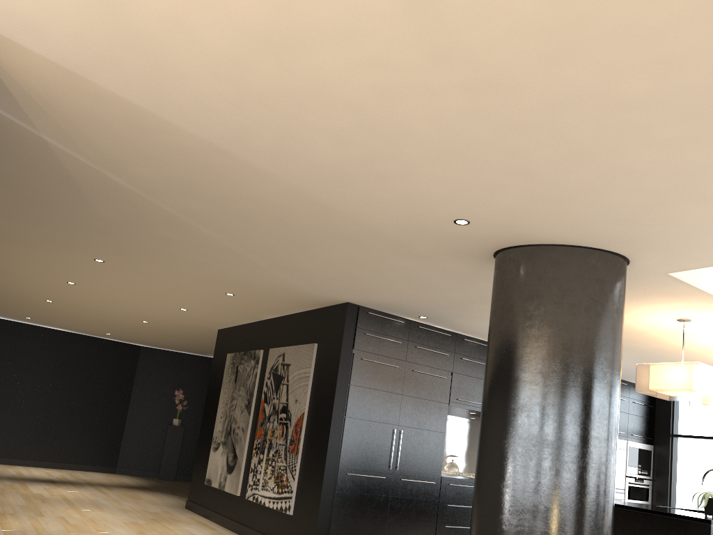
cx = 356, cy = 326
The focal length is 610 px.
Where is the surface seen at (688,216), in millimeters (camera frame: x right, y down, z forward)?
(1845, -611, 3411)

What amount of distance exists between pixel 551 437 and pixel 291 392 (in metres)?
3.82

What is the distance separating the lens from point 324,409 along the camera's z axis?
651cm

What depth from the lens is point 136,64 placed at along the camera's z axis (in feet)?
8.72

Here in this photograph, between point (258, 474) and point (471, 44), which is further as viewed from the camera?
point (258, 474)

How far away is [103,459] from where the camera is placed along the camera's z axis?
41.8 feet

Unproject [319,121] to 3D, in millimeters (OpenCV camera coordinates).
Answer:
(-174, -976, 2929)

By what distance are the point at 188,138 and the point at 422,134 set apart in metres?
1.28

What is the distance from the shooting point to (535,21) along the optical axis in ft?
6.83

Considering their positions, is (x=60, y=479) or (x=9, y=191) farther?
(x=60, y=479)

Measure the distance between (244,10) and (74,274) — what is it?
5.61 metres

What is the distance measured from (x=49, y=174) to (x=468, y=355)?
5.00m

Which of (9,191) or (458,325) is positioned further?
(458,325)

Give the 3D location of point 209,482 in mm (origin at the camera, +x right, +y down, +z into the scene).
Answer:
(-2034, 2163, 8529)

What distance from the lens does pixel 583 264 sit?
13.3 ft

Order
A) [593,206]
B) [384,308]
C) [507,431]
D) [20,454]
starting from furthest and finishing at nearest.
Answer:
[20,454] > [384,308] > [507,431] > [593,206]

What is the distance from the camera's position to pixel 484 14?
2085 millimetres

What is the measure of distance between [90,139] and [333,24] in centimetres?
187

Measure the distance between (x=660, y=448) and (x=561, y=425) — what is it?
6.63m

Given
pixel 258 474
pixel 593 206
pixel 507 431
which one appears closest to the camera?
pixel 593 206

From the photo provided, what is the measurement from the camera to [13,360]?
12.0m

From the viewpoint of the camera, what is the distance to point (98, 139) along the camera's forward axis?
11.3 ft

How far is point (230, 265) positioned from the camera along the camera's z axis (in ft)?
18.9
